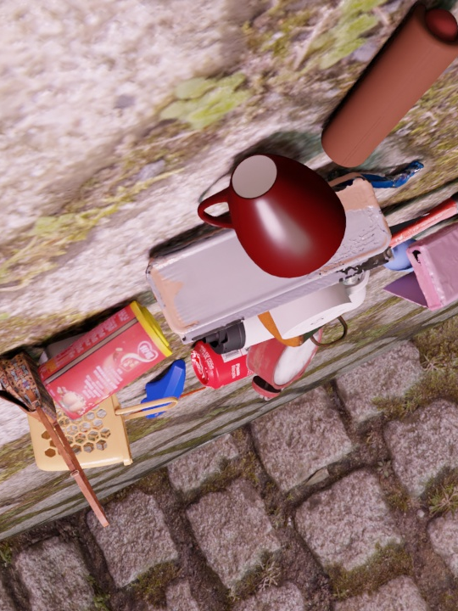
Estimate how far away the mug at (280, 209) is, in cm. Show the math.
Edge pixels: (232, 173), (332, 256)
True span across the view ≈ 10.1 cm
Apparent span = √((332 − 232)² + (256 − 173)²) = 130 px
Focal length ≈ 780 px
Distance from the camera = focal length × true span ÷ apparent span = 780 × 10.1 ÷ 130 = 60.6 cm
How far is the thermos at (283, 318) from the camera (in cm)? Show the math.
Edge pixels: (215, 350), (366, 291)
True span across the view ≈ 20.8 cm
Apparent span = √((366 − 215)² + (350 − 291)²) = 162 px
Distance from the camera = focal length × true span ÷ apparent span = 780 × 20.8 ÷ 162 = 100.1 cm
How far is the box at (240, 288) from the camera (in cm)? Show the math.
Edge pixels: (158, 306), (384, 216)
True span across the view ≈ 22.8 cm
Apparent span = √((384 − 158)² + (306 − 216)²) = 243 px
Distance from the camera = focal length × true span ÷ apparent span = 780 × 22.8 ÷ 243 = 73.2 cm
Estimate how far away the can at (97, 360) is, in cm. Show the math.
Edge pixels: (50, 396), (158, 323)
True span across the view ≈ 13.2 cm
Apparent span = √((158 − 50)² + (396 − 323)²) = 130 px
Distance from the camera = focal length × true span ÷ apparent span = 780 × 13.2 ÷ 130 = 79.2 cm
